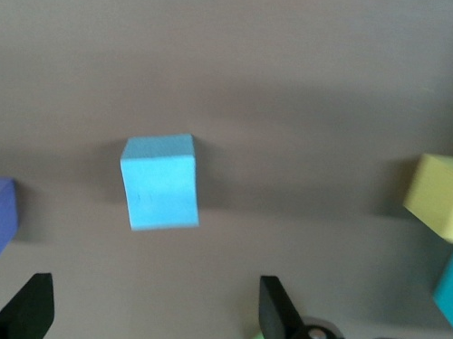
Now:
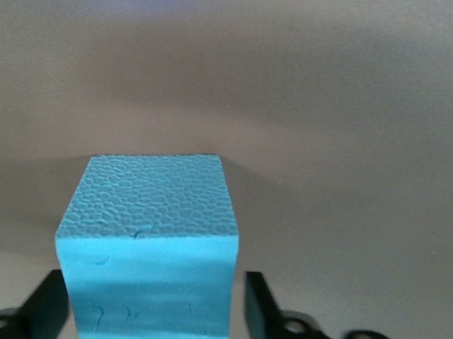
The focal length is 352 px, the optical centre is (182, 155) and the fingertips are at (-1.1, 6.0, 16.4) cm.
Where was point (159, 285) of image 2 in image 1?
[163, 182]
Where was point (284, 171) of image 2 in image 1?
[225, 141]
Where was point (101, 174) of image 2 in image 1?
[134, 142]
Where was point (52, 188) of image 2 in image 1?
[109, 155]
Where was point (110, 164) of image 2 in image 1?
[138, 139]
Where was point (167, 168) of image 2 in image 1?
[165, 139]
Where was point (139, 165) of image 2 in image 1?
[152, 139]
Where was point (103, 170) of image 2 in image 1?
[135, 141]
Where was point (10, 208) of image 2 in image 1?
[87, 167]
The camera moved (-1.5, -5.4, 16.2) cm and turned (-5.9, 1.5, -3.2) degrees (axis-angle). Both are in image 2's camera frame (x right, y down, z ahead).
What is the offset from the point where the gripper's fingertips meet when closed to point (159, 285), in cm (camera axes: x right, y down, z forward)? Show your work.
In image 1: (163, 182)
Lens distortion: small
Without the rotation = (163, 182) rotated by (5.9, -1.5, 3.2) degrees = (153, 144)
Disparity in y = 144 - 285 = -141 px
Pixels from centre = 144 - 155 = -11 px
Depth = (focal length * move down - pixels from centre * move ahead) / disparity = (352 * (-5.4) - (-11) * 16.2) / (-141) = (-1900.8 - (-178.2)) / (-141) = -1722.6 / (-141) = 12.2 cm
Right of the camera = (x - centre x) * depth / focal length = (159 - 182) * 12.2 / 352 = -0.8 cm
Down from the camera = (y - centre y) * depth / focal length = (285 - 155) * 12.2 / 352 = 4.5 cm
From the fingertips = (right, down, depth) - fingertips = (-0.8, 4.5, 12.2) - (-1.1, 6.0, 16.4) = (0.3, -1.5, -4.2) cm
Would the fingertips close on that exact spot? no
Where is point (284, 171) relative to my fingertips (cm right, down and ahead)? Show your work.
In image 1: (225, 141)
Lens distortion: small
Without the rotation = (225, 141) rotated by (5.9, -1.5, 3.2) degrees = (218, 107)
Disparity in x = 218 - 284 = -66 px
Pixels from centre = 218 - 182 = 36 px
Depth = (focal length * move right - pixels from centre * move ahead) / disparity = (352 * (-1.5) - 36 * 16.2) / (-66) = (-528 - 583.2) / (-66) = -1111.2 / (-66) = 16.8 cm
Right of the camera = (x - centre x) * depth / focal length = (284 - 182) * 16.8 / 352 = 4.9 cm
Down from the camera = (y - centre y) * depth / focal length = (171 - 155) * 16.8 / 352 = 0.8 cm
From the fingertips = (right, down, depth) - fingertips = (4.9, 0.8, 16.8) - (-1.1, 6.0, 16.4) = (6.0, -5.2, 0.4) cm
Would the fingertips close on that exact spot? no
